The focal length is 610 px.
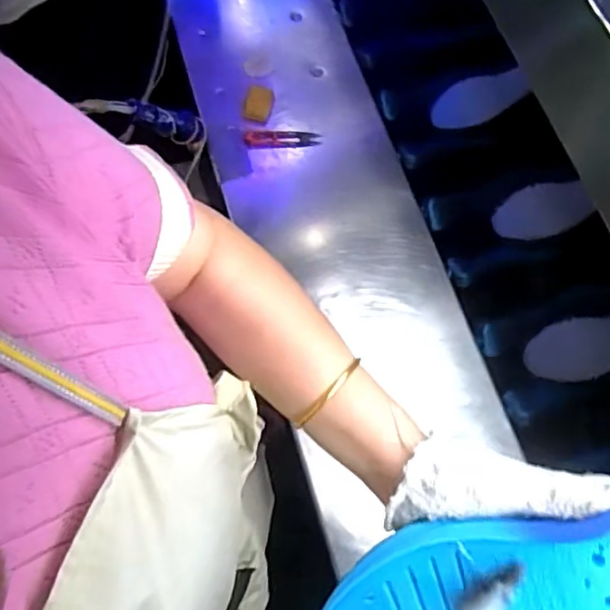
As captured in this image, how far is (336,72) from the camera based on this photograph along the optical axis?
0.878 metres

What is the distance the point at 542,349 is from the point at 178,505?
0.602 m

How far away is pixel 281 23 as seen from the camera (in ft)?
3.007

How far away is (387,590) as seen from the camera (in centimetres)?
35.2

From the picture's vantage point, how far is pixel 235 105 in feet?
2.762

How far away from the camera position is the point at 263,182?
82.5cm

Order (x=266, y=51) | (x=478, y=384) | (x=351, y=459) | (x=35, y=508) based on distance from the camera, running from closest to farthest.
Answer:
(x=35, y=508)
(x=351, y=459)
(x=478, y=384)
(x=266, y=51)

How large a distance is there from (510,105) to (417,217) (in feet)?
0.789

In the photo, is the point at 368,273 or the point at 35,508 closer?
the point at 35,508

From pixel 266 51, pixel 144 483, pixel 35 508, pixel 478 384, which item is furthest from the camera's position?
pixel 266 51

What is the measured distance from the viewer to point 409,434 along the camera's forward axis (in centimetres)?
37.6

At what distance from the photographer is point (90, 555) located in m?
0.251

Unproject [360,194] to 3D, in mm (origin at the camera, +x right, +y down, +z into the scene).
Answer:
(79, -152, 818)

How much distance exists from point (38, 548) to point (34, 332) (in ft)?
0.270

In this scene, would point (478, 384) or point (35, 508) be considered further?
point (478, 384)

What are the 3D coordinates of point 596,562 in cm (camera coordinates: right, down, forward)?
(15.7, 13.6, 32.3)

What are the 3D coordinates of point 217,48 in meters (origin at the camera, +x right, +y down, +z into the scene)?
(-0.126, -0.382, 0.896)

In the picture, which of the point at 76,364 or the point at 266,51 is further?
the point at 266,51

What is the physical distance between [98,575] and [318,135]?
2.230ft

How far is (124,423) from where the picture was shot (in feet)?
0.881

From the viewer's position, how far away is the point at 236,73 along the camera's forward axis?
2.845ft

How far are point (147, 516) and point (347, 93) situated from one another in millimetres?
728

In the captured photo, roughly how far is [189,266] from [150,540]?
171mm
